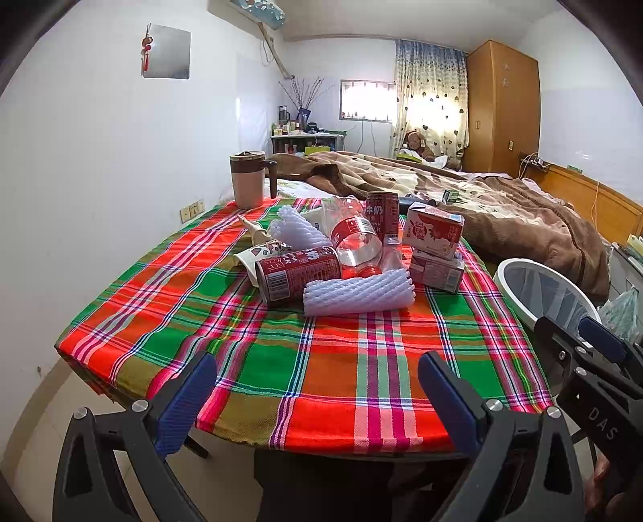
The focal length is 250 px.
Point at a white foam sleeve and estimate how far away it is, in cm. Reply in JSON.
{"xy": [389, 290], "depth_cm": 24.0}
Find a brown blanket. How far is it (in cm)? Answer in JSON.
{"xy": [510, 220], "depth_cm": 68.0}
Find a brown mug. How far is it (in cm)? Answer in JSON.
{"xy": [248, 167], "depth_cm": 50.8}
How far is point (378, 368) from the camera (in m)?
0.19
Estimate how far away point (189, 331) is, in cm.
22.5
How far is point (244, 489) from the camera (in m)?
0.55
